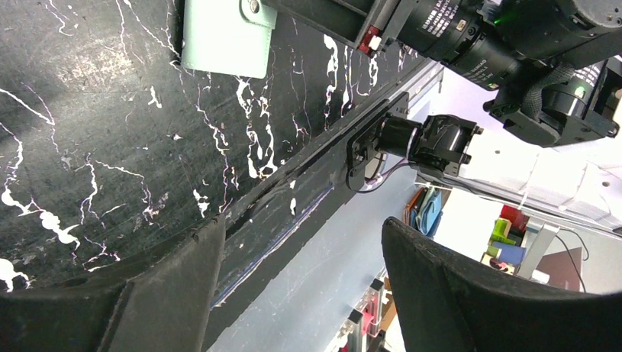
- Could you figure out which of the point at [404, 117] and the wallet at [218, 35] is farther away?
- Looks like the point at [404, 117].
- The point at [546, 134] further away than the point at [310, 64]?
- Nope
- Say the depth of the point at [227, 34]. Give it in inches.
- About 9.5 in.
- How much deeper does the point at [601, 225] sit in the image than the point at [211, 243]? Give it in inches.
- Approximately 11.3 in.
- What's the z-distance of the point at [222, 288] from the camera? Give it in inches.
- I'd say 14.3 in.
